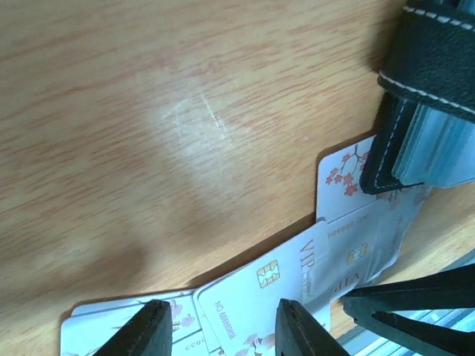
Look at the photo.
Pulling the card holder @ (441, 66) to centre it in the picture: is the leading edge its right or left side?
Left.
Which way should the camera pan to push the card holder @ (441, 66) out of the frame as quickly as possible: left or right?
Left.
